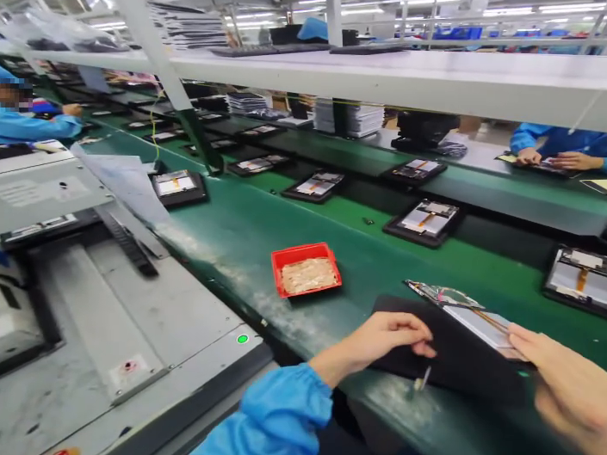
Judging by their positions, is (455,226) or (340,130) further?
(340,130)

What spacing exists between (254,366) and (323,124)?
4.723ft

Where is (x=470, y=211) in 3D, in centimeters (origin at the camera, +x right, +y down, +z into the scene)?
(50.0, -6.2, 73.4)

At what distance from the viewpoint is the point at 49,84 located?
223.2 centimetres

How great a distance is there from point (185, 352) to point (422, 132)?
1223mm

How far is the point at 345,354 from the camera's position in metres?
0.332

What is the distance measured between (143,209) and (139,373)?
44.2 cm

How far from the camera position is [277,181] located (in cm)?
103.2

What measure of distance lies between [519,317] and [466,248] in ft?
0.746

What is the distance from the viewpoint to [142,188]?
0.661 m

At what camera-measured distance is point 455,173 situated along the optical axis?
939 millimetres

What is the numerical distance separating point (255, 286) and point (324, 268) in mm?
157

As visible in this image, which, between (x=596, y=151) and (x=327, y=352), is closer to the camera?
(x=327, y=352)

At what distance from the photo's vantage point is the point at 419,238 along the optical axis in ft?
2.170

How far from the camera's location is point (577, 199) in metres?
0.719

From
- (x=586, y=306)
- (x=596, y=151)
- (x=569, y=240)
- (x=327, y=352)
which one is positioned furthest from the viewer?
(x=596, y=151)

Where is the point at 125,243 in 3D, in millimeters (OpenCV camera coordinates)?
(-436, 54, 794)

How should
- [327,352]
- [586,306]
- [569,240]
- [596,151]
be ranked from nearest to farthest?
[327,352], [586,306], [569,240], [596,151]

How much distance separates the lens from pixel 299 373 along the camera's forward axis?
33.4 centimetres

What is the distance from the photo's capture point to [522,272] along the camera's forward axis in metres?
0.526

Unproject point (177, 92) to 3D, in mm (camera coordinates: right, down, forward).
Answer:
(-357, -528, 880)

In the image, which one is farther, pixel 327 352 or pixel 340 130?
pixel 340 130

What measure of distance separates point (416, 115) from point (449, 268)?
88.7cm
